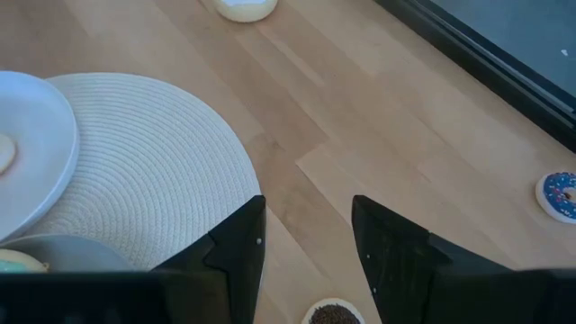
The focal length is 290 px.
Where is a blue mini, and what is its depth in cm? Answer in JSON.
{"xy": [560, 193], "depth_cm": 27.3}
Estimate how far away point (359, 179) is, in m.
0.289
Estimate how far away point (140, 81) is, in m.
0.329
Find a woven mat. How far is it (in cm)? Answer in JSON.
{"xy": [154, 171], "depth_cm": 28.5}
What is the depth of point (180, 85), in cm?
33.2
